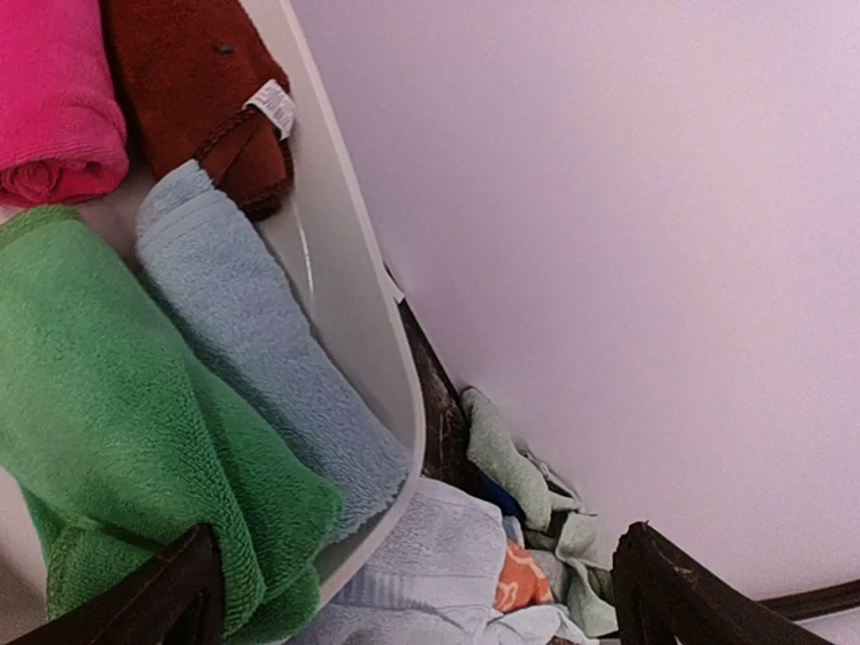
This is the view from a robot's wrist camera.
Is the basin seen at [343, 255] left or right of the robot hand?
Left for the basin seen at [343, 255].

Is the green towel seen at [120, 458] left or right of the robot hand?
Left for the green towel seen at [120, 458].

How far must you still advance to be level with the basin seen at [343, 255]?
Around 170 mm forward.

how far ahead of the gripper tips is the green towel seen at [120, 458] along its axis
7 mm along the approach axis.

